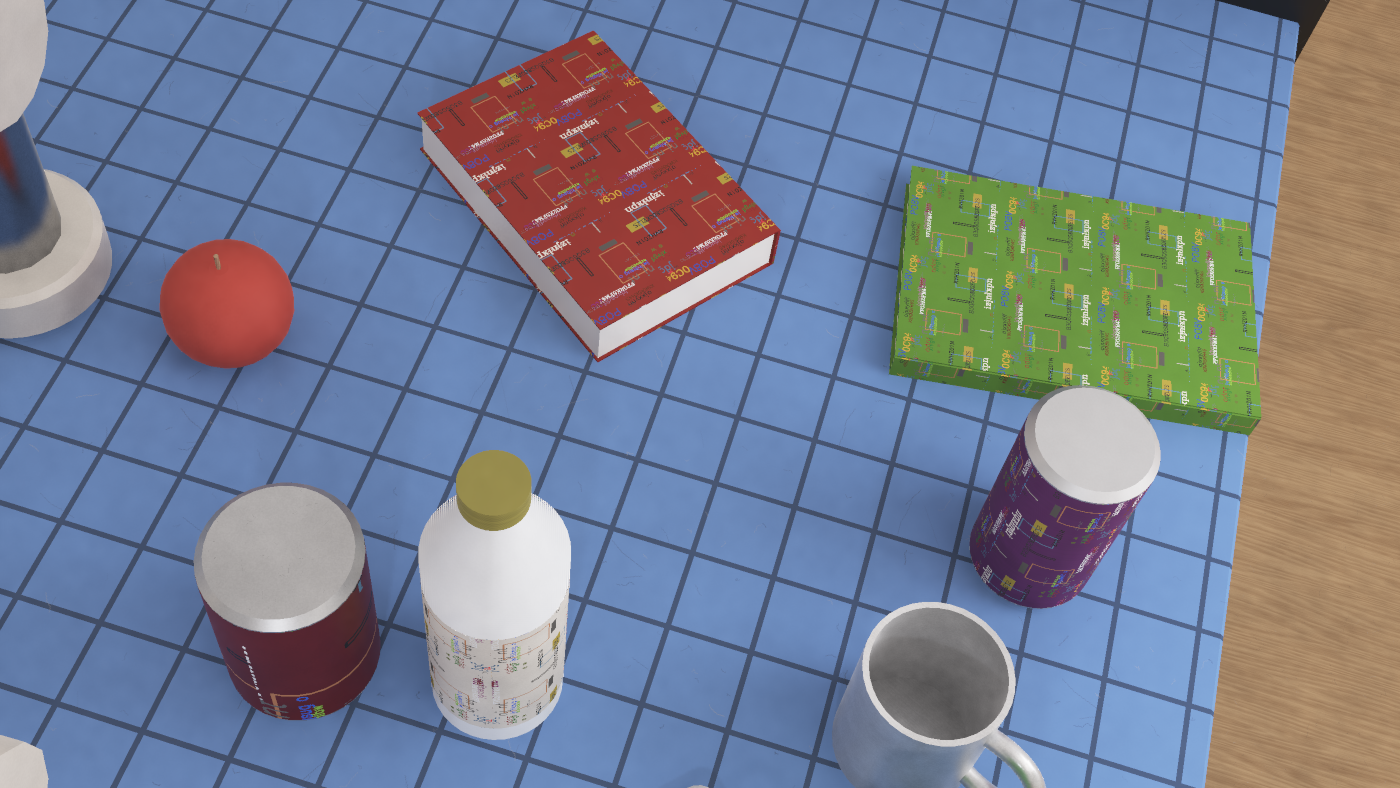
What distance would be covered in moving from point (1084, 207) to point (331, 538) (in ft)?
1.675

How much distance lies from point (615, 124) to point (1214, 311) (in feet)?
1.210

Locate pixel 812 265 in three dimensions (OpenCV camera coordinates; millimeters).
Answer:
(67, -76, 982)

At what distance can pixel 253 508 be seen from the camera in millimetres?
738

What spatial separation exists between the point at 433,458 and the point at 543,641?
0.188 meters

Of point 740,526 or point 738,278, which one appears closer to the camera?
point 740,526

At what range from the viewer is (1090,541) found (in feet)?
2.642

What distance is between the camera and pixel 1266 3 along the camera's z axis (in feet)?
3.707

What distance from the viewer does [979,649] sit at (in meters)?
0.782

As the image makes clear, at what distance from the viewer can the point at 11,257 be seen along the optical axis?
87.4 cm

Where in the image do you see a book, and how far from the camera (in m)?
(1076,299), 0.964 m

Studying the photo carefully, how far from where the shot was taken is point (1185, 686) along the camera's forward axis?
0.856 metres

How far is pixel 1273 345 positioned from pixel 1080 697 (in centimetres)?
107.1

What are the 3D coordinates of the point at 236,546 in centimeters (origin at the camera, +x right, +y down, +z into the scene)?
(-20.4, 6.7, 72.7)

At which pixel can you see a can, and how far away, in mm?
(1063, 495), 775 mm

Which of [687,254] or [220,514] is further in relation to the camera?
[687,254]

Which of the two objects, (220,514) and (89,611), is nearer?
(220,514)

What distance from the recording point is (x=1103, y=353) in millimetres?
944

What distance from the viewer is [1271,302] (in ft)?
6.028
